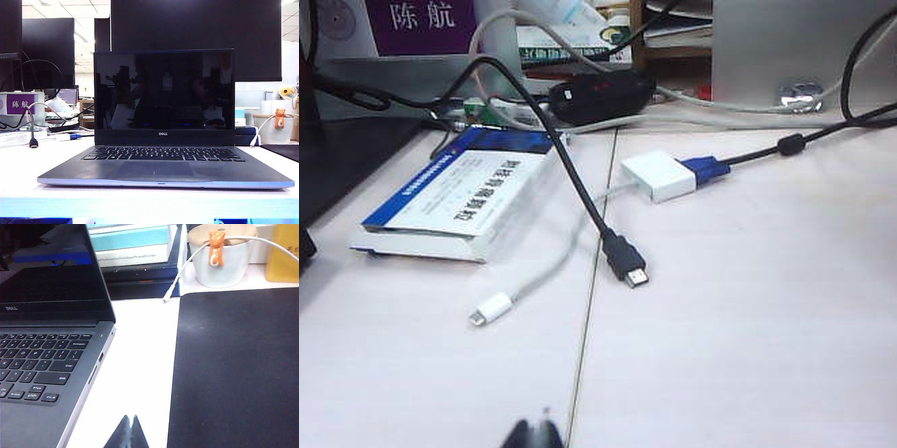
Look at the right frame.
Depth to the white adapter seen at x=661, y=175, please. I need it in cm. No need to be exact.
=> 49 cm.
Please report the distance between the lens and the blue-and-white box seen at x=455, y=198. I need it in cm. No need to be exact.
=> 46 cm.
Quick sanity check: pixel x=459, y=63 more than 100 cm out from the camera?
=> Nope.
